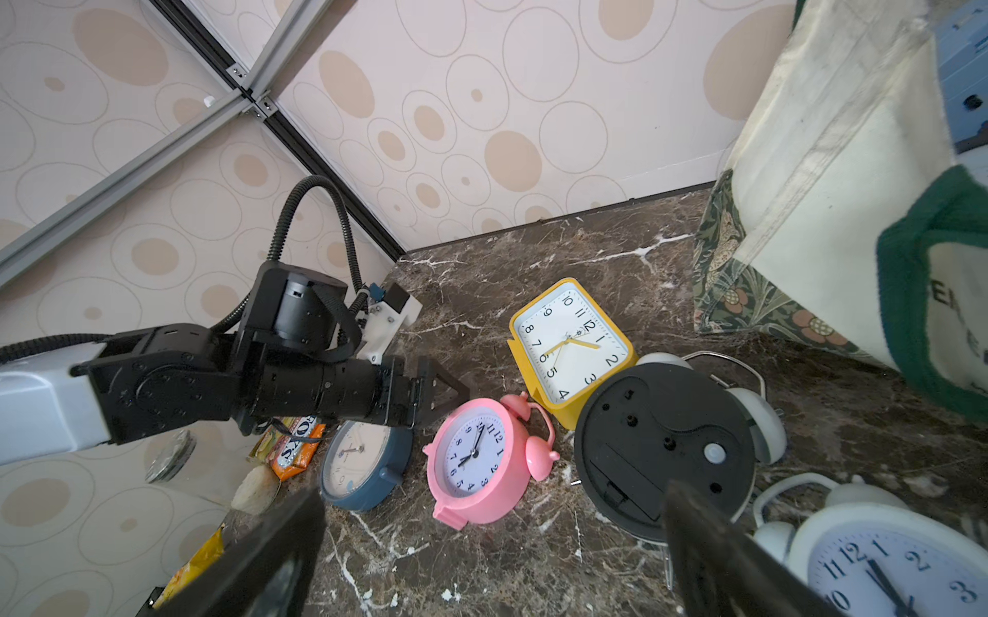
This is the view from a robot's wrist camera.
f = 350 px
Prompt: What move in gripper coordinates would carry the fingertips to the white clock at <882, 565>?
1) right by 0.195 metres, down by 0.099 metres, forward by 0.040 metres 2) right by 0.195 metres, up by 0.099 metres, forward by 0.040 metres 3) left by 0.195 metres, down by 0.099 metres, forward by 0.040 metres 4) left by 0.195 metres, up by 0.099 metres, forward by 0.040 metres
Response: 1) right by 0.195 metres, down by 0.099 metres, forward by 0.040 metres

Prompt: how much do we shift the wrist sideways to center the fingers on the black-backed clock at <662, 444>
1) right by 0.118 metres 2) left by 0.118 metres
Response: 1) right by 0.118 metres

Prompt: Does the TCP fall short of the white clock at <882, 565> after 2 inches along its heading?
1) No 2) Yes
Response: 1) No

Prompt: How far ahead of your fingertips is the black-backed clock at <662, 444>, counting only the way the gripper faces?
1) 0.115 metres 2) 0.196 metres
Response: 1) 0.115 metres

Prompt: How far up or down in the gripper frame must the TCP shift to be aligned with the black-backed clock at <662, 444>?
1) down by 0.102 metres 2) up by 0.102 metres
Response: 1) down by 0.102 metres

